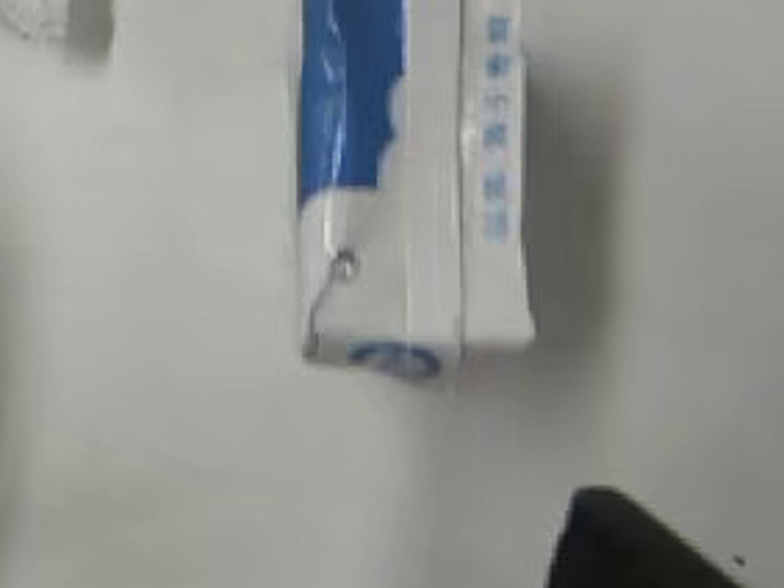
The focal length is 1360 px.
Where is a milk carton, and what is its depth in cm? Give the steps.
Pixel: (414, 140)
Opposite edges: (298, 145), (525, 142)
Apparent size = √((525 - 298)² + (145 - 142)²) = 227 px
True size ≈ 2.9 cm
Depth = focal length · true size / apparent size = 1360 · 2.9 / 227 = 17.4 cm
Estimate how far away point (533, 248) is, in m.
0.273
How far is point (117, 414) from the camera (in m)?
0.282
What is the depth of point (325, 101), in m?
0.175
